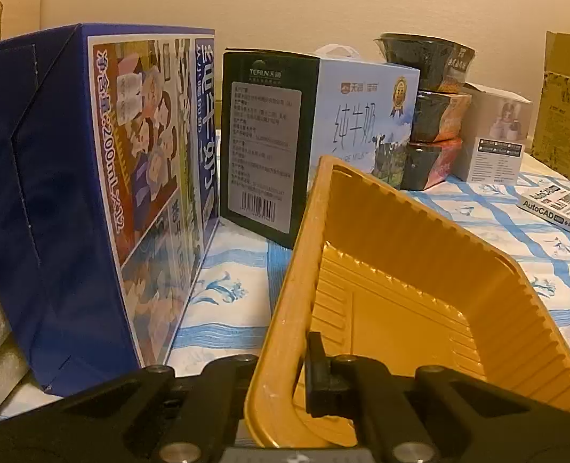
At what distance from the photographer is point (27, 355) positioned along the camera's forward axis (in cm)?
21.4

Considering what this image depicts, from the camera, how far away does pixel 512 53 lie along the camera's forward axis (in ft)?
3.771

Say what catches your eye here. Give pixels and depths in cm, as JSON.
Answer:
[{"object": "yellow plastic tray", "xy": [419, 246], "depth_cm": 31.6}]

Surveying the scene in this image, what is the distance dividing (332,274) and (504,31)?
132.8 cm

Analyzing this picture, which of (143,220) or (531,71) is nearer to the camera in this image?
(143,220)

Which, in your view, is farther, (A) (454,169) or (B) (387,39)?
(A) (454,169)

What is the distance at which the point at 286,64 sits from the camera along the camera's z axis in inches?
14.02

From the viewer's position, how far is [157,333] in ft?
0.808

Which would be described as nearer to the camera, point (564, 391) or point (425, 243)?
point (564, 391)

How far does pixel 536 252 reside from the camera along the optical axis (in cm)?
45.8

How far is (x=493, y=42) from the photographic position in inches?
44.73

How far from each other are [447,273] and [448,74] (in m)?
0.401

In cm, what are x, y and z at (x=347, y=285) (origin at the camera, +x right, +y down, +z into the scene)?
(4.6, 3.9, 28.7)

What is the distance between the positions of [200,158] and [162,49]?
0.470ft

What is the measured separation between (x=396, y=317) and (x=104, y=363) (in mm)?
202

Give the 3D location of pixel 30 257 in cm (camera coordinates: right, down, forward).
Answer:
(-13.4, 1.2, 17.7)

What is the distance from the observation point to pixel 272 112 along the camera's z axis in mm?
383

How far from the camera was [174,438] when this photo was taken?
6.3 centimetres
